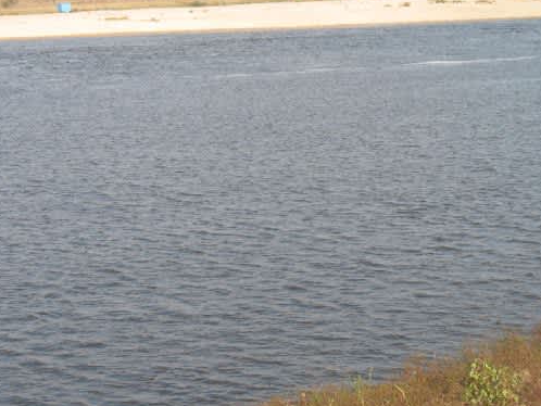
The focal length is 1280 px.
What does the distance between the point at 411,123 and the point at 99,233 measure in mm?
15795

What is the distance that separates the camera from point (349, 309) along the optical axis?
53.1 ft

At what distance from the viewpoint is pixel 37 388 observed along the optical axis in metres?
13.7

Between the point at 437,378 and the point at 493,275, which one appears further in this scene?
the point at 493,275

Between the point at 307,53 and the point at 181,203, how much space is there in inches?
1600

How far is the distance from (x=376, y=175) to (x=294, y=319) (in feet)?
38.1

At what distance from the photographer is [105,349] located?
15.1m

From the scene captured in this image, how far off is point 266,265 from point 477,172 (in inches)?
374

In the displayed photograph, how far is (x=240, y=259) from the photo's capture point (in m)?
19.4

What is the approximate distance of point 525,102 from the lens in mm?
40729

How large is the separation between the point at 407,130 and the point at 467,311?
19.0 meters

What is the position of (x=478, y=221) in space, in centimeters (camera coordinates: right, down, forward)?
(352, 32, 2160)

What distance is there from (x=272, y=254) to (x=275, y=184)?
22.9 ft

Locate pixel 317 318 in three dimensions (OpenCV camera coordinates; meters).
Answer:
(0.59, 1.44, 15.88)

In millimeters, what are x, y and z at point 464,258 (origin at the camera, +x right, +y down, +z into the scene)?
(2844, 820, 18702)

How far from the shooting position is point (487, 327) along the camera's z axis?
1512 cm

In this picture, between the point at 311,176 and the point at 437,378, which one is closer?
the point at 437,378

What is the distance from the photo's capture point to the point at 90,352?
592 inches

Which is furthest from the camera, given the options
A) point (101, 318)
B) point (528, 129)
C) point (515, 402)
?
point (528, 129)

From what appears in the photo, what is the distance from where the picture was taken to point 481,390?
10.4 meters

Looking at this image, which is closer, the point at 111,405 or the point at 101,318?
the point at 111,405

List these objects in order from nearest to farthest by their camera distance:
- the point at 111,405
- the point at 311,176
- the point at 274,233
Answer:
the point at 111,405 → the point at 274,233 → the point at 311,176

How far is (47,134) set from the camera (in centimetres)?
3698
